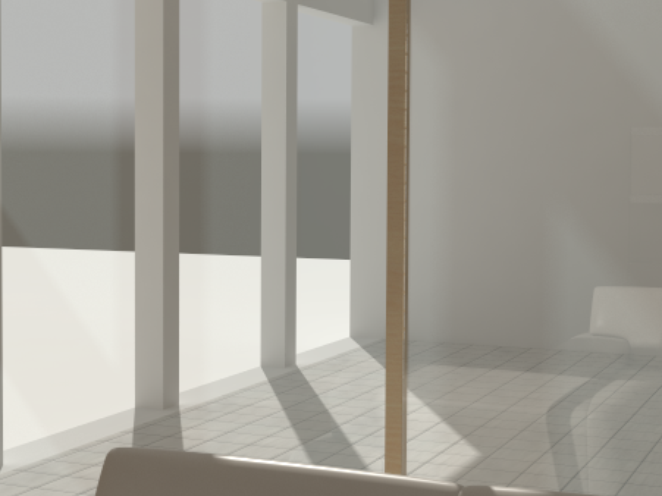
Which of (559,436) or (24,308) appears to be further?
(24,308)

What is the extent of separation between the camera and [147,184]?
13.0 ft

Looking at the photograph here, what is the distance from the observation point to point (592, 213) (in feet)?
11.2

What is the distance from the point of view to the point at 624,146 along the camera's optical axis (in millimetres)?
3385

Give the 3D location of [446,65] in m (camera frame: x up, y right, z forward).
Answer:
(0.50, 0.32, 3.56)

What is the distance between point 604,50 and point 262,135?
1.02 metres

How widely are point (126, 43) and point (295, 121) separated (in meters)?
0.62

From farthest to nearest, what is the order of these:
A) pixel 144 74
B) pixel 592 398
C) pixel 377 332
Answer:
pixel 144 74, pixel 377 332, pixel 592 398

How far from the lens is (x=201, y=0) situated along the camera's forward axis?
3858 millimetres

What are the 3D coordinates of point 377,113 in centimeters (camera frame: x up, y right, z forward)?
(38, 13, 367)

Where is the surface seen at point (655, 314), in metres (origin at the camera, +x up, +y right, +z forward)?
(-0.17, 0.84, 3.38)

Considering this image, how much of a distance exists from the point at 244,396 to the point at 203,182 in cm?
65

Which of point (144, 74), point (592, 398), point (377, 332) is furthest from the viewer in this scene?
point (144, 74)

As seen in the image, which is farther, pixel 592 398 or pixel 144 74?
pixel 144 74

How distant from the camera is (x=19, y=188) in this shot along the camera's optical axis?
13.6 ft

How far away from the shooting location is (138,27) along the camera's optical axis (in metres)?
3.95

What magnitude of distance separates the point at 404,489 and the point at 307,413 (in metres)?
1.01

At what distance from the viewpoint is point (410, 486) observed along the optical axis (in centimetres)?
283

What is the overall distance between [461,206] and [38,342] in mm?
1480

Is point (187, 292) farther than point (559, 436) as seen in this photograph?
Yes

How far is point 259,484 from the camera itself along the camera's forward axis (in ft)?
9.63

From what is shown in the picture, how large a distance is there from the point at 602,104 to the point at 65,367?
187 centimetres

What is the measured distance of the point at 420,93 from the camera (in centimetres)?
359
